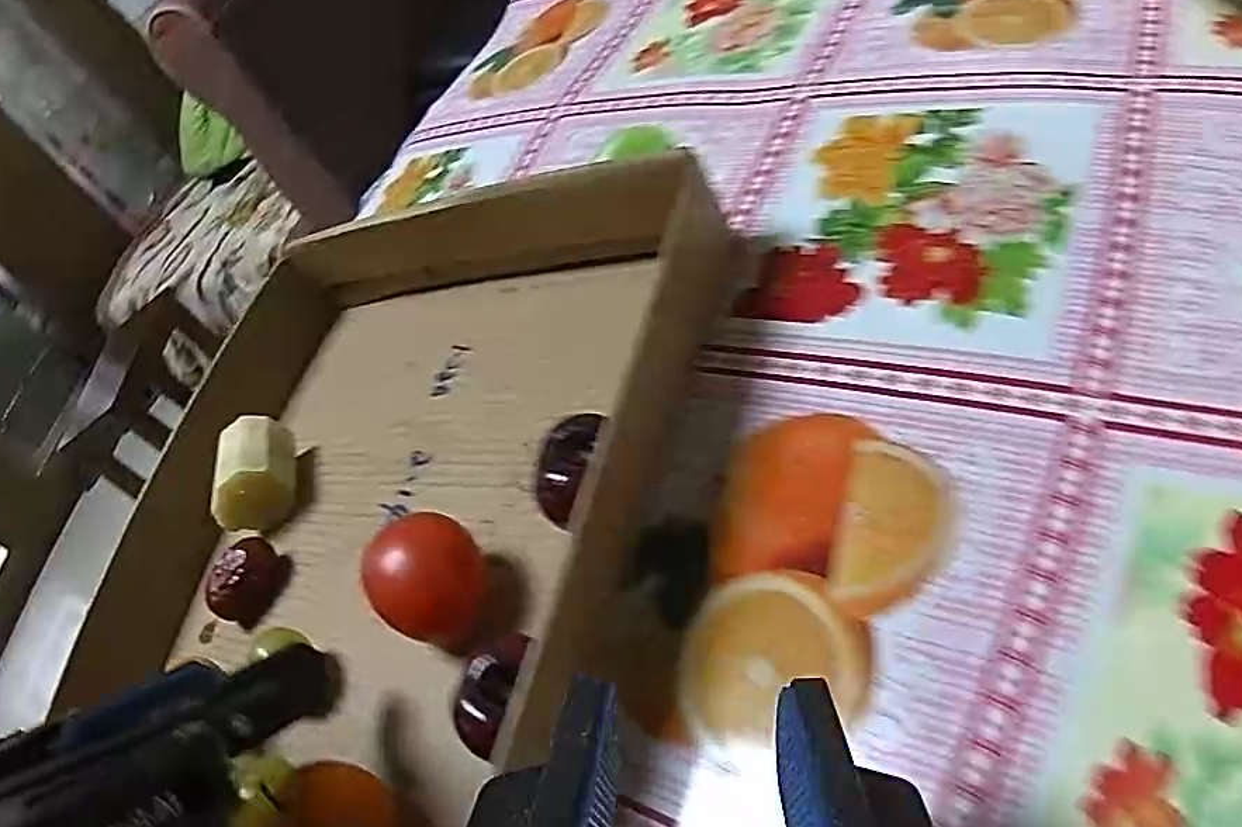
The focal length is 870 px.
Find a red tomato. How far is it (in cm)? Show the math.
Location: (424, 575)
Edges: (408, 635), (438, 514)
Apparent size = sqrt((438 - 408)**2 + (635 - 514)**2) = 125 px
Actual size ~ 3.1 cm
Distance = focal length * actual size / apparent size = 870 * 3.1 / 125 = 21.6 cm
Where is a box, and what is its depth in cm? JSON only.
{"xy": [417, 346], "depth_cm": 30.6}
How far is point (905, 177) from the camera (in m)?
0.246
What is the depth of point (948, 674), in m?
0.165
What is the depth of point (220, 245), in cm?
176.0
